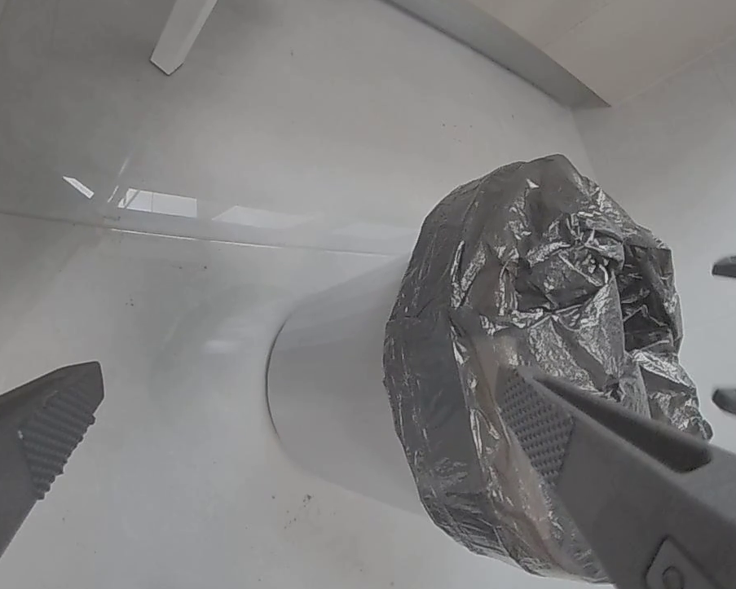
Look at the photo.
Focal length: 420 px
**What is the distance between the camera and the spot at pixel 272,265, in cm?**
approx. 39.2 cm

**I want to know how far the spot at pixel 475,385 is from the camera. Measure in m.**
approx. 0.171 m

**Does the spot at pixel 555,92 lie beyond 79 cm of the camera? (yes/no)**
yes

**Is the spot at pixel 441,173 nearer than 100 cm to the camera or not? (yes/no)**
yes

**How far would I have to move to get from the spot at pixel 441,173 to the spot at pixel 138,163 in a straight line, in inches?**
approx. 16.6 in

